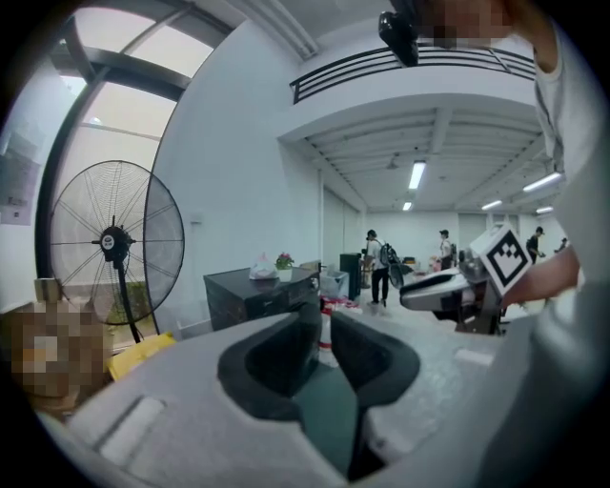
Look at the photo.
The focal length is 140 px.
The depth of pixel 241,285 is sixty-five centimetres.
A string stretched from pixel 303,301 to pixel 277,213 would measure one hundred fifteen centimetres.
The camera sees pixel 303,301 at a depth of seventy-nine centimetres.
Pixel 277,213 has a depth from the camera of one hundred sixty-six centimetres.
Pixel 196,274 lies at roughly ninety-two centimetres from the camera.
